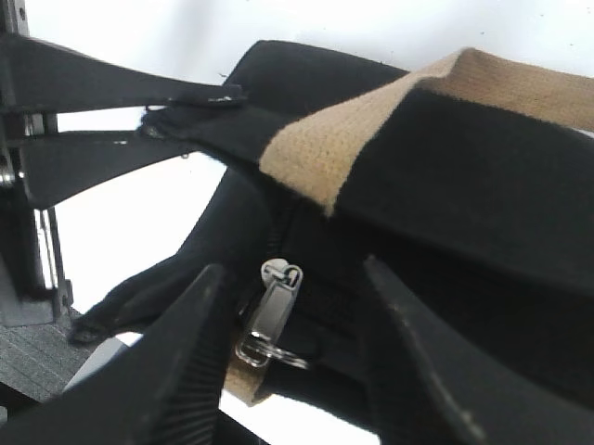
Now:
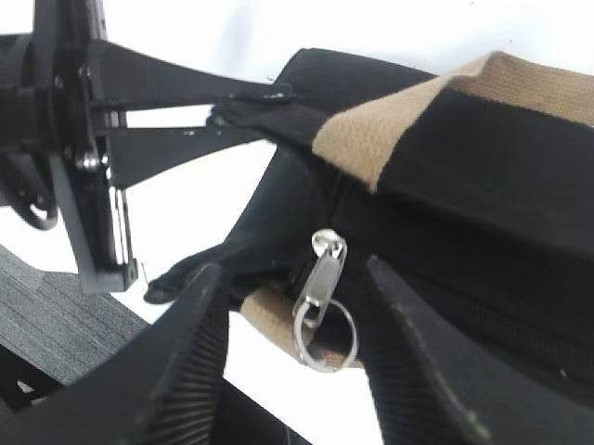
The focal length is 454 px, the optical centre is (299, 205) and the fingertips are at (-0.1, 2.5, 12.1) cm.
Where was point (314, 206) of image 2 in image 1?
[263, 232]
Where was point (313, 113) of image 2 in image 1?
[266, 119]
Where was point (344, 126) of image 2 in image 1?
[296, 140]
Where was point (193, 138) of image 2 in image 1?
[124, 149]
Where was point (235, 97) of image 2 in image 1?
[174, 101]
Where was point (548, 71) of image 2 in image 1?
[520, 68]
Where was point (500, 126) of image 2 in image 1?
[470, 130]
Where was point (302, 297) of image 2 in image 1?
[247, 332]
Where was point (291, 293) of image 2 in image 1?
[240, 325]
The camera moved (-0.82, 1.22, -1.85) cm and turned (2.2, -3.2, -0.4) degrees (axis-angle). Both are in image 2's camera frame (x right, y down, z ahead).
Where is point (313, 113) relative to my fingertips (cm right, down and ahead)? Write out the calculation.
Same point in image 1: (266, 119)
Lens distortion: small
Corrected for the turn = (266, 119) rotated by (-2.2, 3.2, 0.4) degrees = (292, 137)
Parallax in y = 137 − 113 = 24 px
Pixels from centre = 137 − 205 = -68 px
Depth = (focal length × move down − pixels from centre × move ahead) ÷ parallax = (454 × 1.22 − (-68) × (-1.85)) ÷ 24 = (553.88 − 125.8) ÷ 24 = 428.08 ÷ 24 = 17.8 cm
Right of the camera = (x − centre x) × depth ÷ focal length = (313 − 299) × 17.8 ÷ 454 = 0.5 cm
Down from the camera = (y − centre y) × depth ÷ focal length = (113 − 205) × 17.8 ÷ 454 = -3.6 cm
From the fingertips = (right, down, depth) − fingertips = (0.5, -3.6, 17.8) − (-0.1, 2.5, 12.1) = (0.6, -6.1, 5.7) cm
Is that point where the fingertips would close? no
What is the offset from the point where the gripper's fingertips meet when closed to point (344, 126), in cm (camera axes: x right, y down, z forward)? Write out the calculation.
Same point in image 1: (296, 140)
Lens distortion: small
Corrected for the turn = (296, 140) rotated by (-2.2, 3.2, 0.4) degrees = (322, 158)
Parallax in y = 158 − 126 = 32 px
Pixels from centre = 158 − 205 = -47 px
Depth = (focal length × move down − pixels from centre × move ahead) ÷ parallax = (454 × 1.22 − (-47) × (-1.85)) ÷ 32 = (553.88 − 86.95) ÷ 32 = 466.93 ÷ 32 = 14.6 cm
Right of the camera = (x − centre x) × depth ÷ focal length = (344 − 299) × 14.6 ÷ 454 = 1.4 cm
Down from the camera = (y − centre y) × depth ÷ focal length = (126 − 205) × 14.6 ÷ 454 = -2.5 cm
From the fingertips = (right, down, depth) − fingertips = (1.4, -2.5, 14.6) − (-0.1, 2.5, 12.1) = (1.5, -5.0, 2.5) cm
Is that point where the fingertips would close? no
